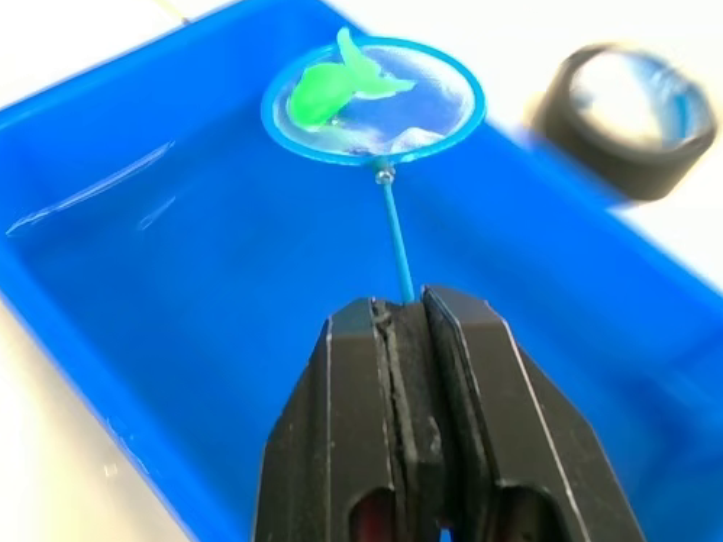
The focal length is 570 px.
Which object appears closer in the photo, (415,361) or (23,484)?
(415,361)

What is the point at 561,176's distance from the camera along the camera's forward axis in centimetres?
22.3

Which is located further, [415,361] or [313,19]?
[313,19]

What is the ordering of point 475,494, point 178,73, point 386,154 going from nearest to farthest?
point 475,494
point 386,154
point 178,73

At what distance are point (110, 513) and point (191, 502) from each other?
8.1cm

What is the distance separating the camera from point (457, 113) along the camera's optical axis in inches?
7.40

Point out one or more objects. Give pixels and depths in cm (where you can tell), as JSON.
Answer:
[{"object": "net", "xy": [374, 102]}, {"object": "green toy fish", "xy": [333, 86], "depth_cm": 19.9}]

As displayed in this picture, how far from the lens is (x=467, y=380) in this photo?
6.5 centimetres

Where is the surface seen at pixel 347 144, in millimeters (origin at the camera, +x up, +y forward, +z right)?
(41, 187, -5)

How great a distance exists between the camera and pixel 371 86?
198 millimetres

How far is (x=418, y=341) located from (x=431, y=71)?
0.147m

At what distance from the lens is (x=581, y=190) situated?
220 millimetres

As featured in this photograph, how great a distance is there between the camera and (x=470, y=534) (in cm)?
6.0

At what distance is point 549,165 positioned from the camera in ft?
0.738

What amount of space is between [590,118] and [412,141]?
0.148 metres

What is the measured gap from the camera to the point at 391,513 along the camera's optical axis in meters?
0.056

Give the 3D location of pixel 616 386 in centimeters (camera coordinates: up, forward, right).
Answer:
(-4.8, 23.2, 10.6)

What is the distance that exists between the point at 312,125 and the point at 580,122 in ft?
0.513
